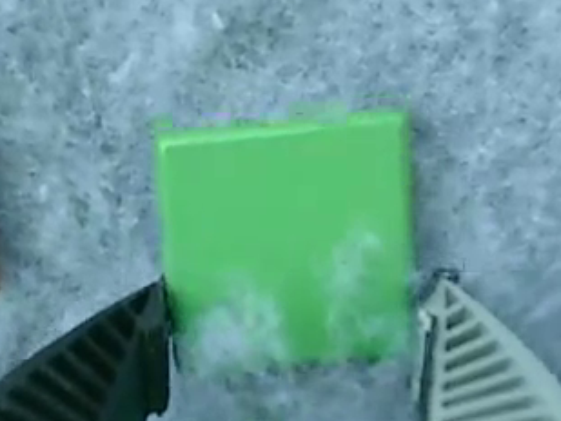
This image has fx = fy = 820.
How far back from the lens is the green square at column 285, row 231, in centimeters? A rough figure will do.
12 cm

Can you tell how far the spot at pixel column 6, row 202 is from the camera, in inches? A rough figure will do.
5 in

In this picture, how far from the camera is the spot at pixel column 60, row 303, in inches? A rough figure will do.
5 in

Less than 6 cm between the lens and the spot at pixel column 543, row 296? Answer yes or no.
no

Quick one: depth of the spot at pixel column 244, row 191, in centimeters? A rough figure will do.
12 cm

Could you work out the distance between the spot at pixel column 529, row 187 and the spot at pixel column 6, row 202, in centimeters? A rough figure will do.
7 cm

